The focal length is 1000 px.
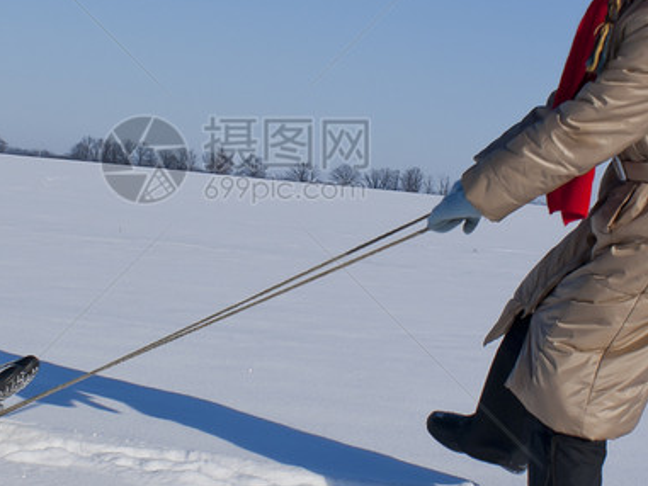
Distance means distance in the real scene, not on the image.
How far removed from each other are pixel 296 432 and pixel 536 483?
0.99 meters

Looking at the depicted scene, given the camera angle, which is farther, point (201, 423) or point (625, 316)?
point (201, 423)

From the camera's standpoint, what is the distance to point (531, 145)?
2186mm

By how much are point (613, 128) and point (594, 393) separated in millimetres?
565

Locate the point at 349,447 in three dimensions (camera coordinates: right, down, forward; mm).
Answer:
(70, 593, 2979)

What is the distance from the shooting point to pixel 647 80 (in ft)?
6.69

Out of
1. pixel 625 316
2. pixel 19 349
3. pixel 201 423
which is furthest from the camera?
pixel 19 349

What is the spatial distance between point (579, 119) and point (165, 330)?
2.86 meters

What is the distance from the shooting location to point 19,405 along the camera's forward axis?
241cm

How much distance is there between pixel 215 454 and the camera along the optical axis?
103 inches

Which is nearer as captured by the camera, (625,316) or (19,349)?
(625,316)

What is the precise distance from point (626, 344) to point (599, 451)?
237mm

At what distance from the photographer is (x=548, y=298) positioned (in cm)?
235

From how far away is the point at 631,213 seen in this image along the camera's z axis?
2.20 meters

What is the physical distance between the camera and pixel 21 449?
243 cm

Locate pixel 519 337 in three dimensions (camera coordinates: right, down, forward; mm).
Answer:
(469, 225, 2490)

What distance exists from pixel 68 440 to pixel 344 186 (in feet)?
110

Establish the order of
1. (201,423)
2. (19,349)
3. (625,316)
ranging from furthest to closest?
1. (19,349)
2. (201,423)
3. (625,316)

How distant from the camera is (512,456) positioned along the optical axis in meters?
2.54

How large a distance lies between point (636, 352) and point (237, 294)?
412cm

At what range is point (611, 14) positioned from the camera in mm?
2188

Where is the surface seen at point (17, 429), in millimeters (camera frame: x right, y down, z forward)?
(-803, 488, 2602)
